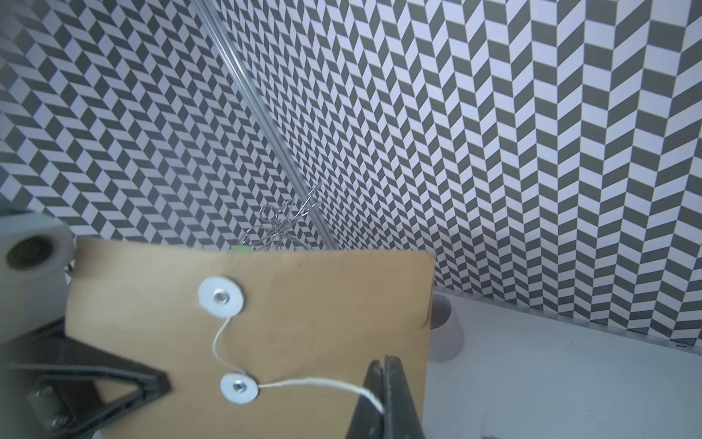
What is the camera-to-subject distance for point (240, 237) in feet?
2.296

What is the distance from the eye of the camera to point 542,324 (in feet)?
1.535

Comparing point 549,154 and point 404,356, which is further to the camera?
point 549,154

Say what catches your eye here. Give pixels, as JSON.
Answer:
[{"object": "white string", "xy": [314, 382]}]

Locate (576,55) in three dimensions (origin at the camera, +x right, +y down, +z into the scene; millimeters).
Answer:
(236, -182, 274)

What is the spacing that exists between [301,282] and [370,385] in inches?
2.89

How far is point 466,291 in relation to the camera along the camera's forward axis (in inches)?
23.58

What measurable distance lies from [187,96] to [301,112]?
10.35 inches

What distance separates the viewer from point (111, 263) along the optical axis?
14.8cm

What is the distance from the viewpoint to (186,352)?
0.500ft

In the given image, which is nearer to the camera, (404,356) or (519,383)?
(404,356)

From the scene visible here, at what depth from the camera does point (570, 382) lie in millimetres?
390

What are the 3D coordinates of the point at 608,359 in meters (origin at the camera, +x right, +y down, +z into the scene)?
(0.392, 0.198, 0.394)

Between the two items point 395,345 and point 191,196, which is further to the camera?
point 191,196

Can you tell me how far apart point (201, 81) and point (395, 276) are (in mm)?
712

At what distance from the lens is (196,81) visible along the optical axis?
582 millimetres

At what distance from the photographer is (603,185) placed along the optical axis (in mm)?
321

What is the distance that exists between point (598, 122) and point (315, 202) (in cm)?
69.6
